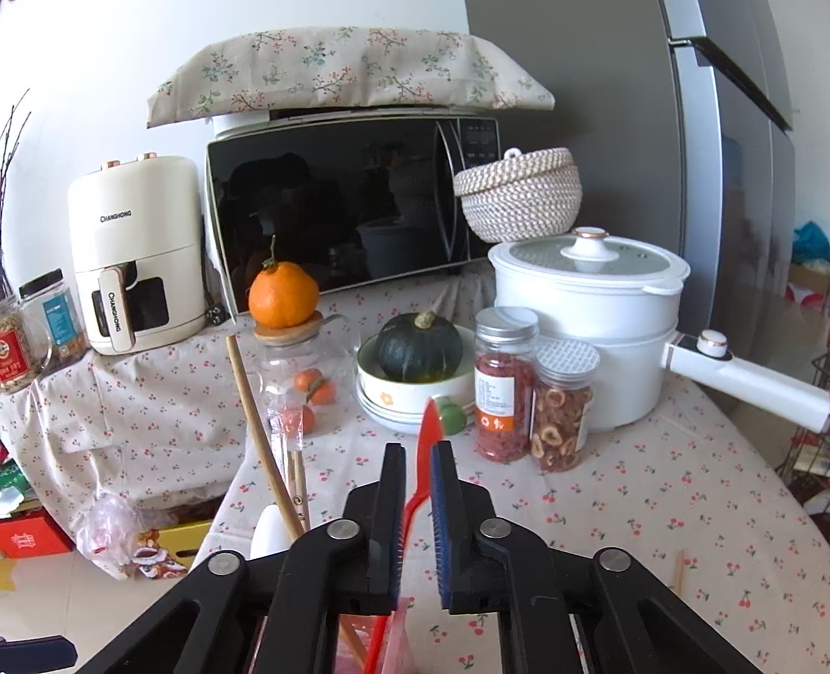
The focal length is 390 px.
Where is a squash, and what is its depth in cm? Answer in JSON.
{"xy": [416, 347], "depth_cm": 41.1}
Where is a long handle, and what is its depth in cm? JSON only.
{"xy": [254, 424], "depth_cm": 14.2}
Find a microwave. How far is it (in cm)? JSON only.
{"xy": [353, 195], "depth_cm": 50.6}
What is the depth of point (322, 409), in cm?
47.6
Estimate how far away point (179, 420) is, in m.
0.511
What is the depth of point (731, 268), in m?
0.480
